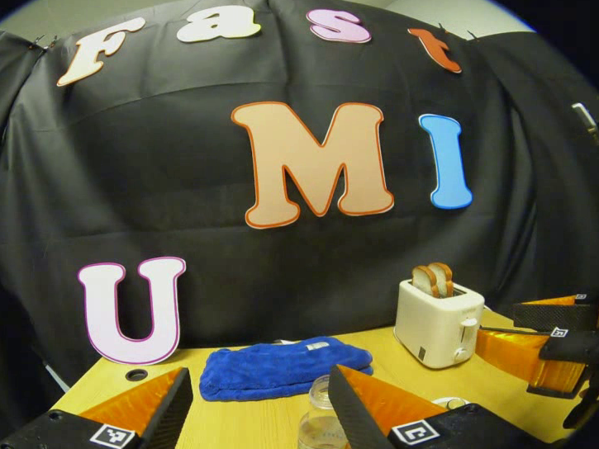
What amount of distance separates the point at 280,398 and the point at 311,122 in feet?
2.09

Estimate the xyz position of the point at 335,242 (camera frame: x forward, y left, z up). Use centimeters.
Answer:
(59.6, -8.1, -4.4)

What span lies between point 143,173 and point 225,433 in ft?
1.93

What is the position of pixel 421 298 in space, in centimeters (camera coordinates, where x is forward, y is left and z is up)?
(47.0, -25.0, -15.7)

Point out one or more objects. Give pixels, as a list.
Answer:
- clear water bottle (318, 437)

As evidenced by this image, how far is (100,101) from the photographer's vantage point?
46.8 centimetres

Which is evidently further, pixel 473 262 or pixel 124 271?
pixel 473 262

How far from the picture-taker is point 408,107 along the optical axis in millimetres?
605

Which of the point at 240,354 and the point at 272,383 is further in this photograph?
the point at 240,354

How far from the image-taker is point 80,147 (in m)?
0.46

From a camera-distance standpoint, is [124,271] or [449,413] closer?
[449,413]

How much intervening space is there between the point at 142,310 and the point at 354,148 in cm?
66.1

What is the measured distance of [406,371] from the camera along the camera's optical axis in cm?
42.0

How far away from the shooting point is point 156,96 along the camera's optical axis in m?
0.49

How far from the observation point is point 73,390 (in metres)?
0.27

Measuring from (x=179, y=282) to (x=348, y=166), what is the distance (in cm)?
48.3

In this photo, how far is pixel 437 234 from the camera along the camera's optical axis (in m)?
0.63

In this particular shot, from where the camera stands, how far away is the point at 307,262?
23.23 inches
